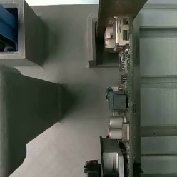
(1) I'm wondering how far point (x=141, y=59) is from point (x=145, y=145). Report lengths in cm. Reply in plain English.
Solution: Roughly 6.9 cm.
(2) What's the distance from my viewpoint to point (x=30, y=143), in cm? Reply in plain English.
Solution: Roughly 19.7 cm.
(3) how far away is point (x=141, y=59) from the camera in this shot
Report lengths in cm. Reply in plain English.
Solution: Looks like 19.7 cm.
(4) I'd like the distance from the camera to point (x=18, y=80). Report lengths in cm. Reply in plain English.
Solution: Depth: 6.8 cm.
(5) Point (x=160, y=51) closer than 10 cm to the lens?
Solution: no
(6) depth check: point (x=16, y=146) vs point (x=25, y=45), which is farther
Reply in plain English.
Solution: Farther: point (x=25, y=45)
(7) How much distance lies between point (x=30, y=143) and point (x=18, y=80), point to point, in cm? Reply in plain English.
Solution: Somewhere around 14.0 cm.
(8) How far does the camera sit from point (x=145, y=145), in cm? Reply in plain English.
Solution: Approximately 19.8 cm.
